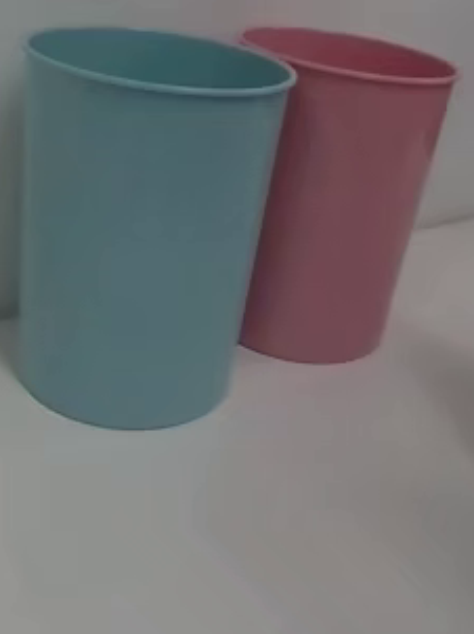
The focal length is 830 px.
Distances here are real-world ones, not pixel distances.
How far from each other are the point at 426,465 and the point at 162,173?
0.25 m

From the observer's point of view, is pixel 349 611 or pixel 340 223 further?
pixel 340 223

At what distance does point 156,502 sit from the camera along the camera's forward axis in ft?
1.48

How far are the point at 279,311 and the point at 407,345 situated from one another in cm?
12.6

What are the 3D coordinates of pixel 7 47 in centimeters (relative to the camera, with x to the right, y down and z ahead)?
(-14.9, -17.5, 51.8)

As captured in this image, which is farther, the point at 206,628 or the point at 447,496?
the point at 447,496

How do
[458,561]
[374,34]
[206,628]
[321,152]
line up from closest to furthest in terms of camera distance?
[206,628], [458,561], [321,152], [374,34]

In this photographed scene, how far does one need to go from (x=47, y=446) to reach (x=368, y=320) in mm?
262

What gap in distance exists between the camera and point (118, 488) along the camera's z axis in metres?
0.46

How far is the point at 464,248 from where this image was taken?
34.13 inches

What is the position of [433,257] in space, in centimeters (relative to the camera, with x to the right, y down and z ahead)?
(19.7, -6.1, 83.5)

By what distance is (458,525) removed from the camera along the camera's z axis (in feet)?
1.56

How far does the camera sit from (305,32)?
0.64m

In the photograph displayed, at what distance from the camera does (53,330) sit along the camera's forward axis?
489 mm

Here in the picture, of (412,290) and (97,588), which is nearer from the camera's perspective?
(97,588)

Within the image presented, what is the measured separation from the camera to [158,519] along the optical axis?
0.44 meters

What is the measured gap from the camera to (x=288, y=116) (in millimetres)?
542

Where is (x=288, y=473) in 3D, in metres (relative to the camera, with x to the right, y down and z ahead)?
(0.030, 0.091, 0.494)

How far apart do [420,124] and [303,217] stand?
0.325ft

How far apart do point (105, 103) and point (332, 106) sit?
0.17m

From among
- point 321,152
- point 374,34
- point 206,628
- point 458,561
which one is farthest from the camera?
point 374,34

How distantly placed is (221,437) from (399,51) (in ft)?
1.08

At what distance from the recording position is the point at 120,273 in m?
0.46
